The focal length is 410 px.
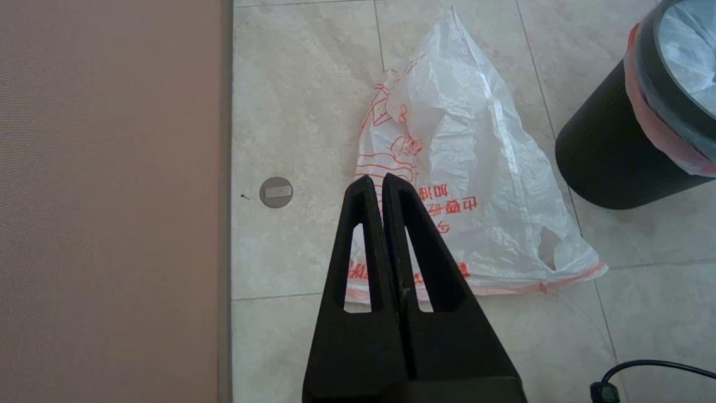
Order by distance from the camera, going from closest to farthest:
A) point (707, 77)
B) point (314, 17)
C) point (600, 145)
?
1. point (707, 77)
2. point (600, 145)
3. point (314, 17)

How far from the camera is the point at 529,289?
63.8 centimetres

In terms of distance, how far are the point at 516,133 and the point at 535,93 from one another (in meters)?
0.333

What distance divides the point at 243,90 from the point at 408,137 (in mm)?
356

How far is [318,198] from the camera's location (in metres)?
0.751

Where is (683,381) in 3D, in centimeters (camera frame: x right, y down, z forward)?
(51.7, 28.8, 67.3)

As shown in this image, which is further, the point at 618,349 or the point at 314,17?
the point at 314,17

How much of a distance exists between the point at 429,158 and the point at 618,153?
0.957 feet

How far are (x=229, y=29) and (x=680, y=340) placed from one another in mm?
998

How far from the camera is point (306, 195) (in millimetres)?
751

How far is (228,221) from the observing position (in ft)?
2.307

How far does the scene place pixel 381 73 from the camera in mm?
869

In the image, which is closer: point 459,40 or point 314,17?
point 459,40

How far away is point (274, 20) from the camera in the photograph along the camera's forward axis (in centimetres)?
90.6

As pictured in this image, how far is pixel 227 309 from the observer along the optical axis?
0.641 meters

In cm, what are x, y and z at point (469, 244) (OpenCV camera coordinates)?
(17.0, 6.6, 64.3)

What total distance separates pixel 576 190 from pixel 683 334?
0.288 metres

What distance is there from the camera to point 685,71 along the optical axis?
51.4 centimetres

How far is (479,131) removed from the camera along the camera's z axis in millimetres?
618

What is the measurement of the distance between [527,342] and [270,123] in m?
0.605

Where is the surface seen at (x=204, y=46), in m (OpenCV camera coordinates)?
(-0.246, -0.247, 0.651)

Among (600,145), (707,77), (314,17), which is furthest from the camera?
(314,17)
